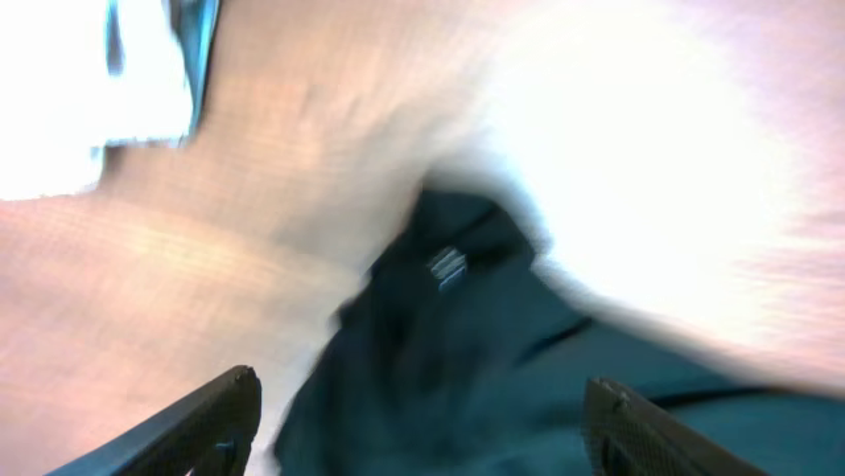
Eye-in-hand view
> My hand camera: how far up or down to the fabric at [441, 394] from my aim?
Down: 17.7 cm
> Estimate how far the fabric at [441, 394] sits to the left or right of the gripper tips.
Right: 1.4 cm
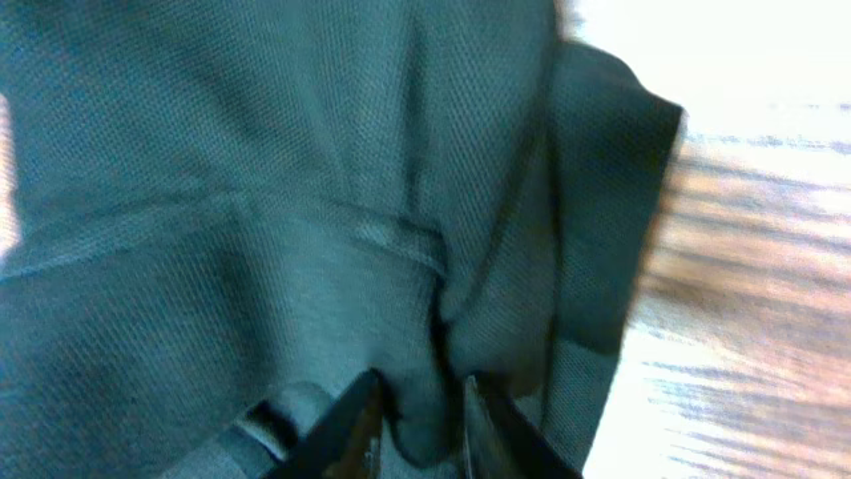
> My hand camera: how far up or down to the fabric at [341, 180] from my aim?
Up: 4.0 cm
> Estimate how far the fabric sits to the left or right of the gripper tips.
Left: 2.0 cm
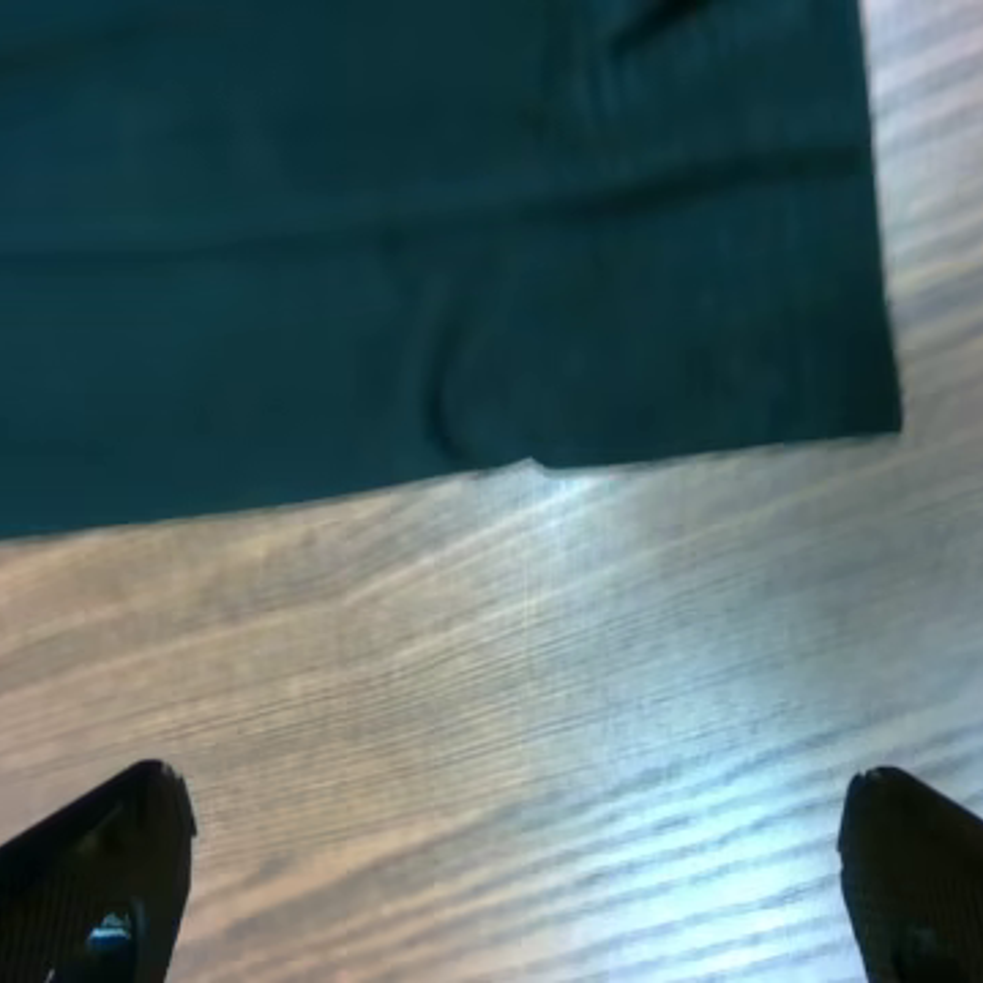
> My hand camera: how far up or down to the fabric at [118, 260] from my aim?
Up: 2.7 cm
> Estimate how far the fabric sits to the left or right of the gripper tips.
Left: 11.0 cm
